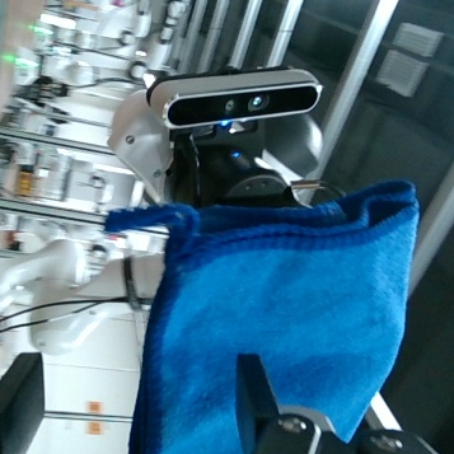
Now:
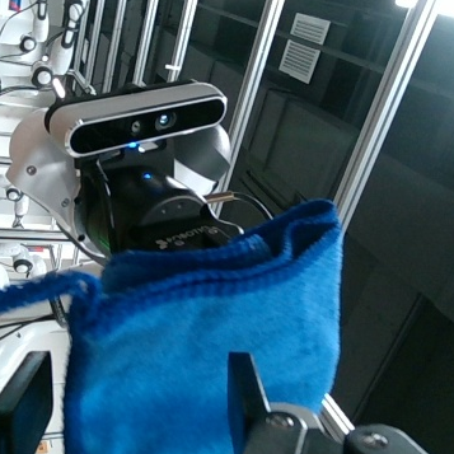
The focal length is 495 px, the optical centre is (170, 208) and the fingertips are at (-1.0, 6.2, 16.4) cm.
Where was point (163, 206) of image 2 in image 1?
[247, 183]
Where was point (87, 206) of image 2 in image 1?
[176, 179]
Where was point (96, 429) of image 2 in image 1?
[174, 363]
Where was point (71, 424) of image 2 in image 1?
[153, 355]
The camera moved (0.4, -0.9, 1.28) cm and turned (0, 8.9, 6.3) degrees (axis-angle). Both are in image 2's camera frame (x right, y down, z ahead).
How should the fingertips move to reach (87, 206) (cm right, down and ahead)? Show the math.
Same point in image 1: (176, 179)
Lens distortion: too large to triangulate
Depth ≈ 31.6 cm
Right of the camera = (x - centre x) * depth / focal length = (87 - 170) * 31.6 / 495 = -5.3 cm
Down from the camera = (y - centre y) * depth / focal length = (206 - 208) * 31.6 / 495 = -0.1 cm
Offset = (right, down, depth) - fingertips = (-5.3, -0.1, 31.6) - (-1.0, 6.2, 16.4) = (-4.3, -6.3, 15.2) cm
Between the fingers? no
